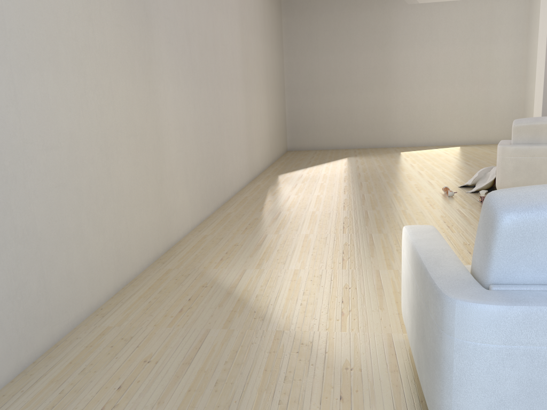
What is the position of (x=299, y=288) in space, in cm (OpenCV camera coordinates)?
(16, 51, 290)

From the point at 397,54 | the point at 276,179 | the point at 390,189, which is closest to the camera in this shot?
the point at 390,189

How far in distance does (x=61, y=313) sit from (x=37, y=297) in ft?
0.74

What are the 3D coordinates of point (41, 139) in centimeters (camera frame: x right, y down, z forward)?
(-111, -31, 226)

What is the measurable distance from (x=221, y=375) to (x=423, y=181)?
506 centimetres

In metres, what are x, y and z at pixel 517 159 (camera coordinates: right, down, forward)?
(2.52, -0.47, 4.89)

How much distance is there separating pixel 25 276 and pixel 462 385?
184 cm

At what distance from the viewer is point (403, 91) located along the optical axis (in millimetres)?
10985

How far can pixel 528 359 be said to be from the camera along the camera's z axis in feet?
4.04

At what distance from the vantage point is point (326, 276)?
307 cm

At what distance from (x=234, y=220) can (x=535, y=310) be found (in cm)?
369

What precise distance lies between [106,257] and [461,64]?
33.0ft

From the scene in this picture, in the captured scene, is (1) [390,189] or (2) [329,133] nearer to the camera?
(1) [390,189]

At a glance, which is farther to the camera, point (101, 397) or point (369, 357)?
point (369, 357)

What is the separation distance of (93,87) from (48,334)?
1380mm

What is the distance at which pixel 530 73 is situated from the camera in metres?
10.2

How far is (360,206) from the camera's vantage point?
200 inches

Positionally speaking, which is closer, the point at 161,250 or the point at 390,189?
the point at 161,250

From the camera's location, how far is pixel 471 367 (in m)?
1.27

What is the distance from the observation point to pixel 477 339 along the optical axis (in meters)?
1.25

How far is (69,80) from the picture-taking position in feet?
8.18

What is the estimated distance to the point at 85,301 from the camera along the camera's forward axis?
8.58 feet

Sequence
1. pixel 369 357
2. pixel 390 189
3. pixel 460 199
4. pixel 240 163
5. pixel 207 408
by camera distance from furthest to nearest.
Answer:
pixel 240 163 > pixel 390 189 > pixel 460 199 > pixel 369 357 > pixel 207 408
